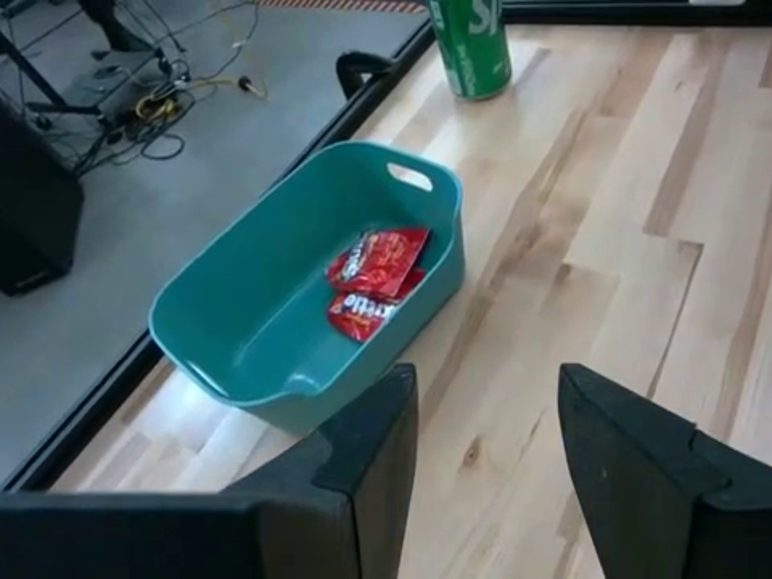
To line the gripper up with the red packet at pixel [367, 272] along the image's horizontal axis, should it move left or right?
[a] right [b] left
=> [b]
The teal bin at pixel [242, 330] is the destination. Which way should the red packet be pushed: left or right?
[a] right [b] left
=> [b]
